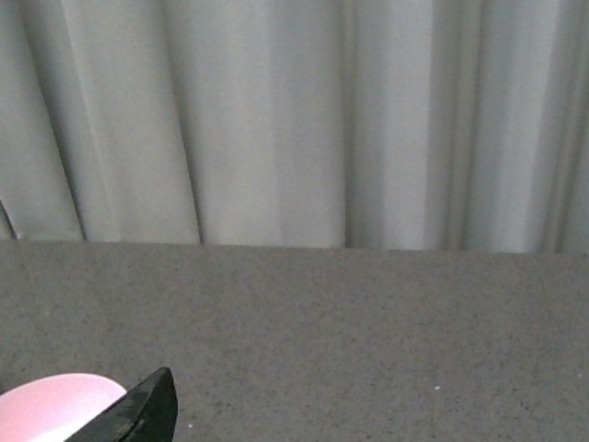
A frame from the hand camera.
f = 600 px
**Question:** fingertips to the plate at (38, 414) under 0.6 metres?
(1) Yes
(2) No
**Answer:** 1

